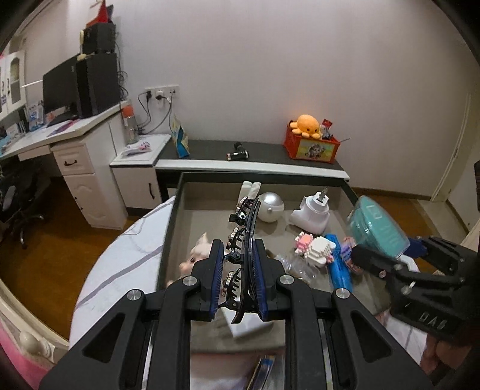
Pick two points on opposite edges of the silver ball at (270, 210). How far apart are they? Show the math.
Physical size ≈ 4.4 cm
Edge pixels: (270, 223), (271, 192)
Size in pixels = √((271 − 270)² + (223 − 192)²) = 31 px
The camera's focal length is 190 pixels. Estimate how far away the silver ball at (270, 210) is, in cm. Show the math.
Depth = focal length × physical size ÷ size in pixels = 190 × 4.4 ÷ 31 = 27.0 cm
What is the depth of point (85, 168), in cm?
72.3
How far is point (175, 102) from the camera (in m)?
1.044
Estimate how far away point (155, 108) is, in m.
1.047
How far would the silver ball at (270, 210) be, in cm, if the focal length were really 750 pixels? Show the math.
Depth = focal length × physical size ÷ size in pixels = 750 × 4.4 ÷ 31 = 106.5 cm
